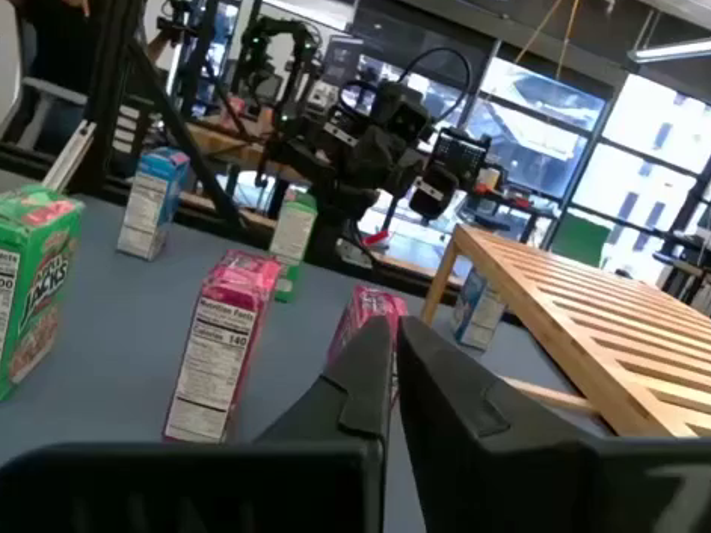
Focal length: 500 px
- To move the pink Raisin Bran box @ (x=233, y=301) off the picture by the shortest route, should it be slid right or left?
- Left
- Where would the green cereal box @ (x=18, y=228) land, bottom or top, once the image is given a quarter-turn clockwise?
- Top
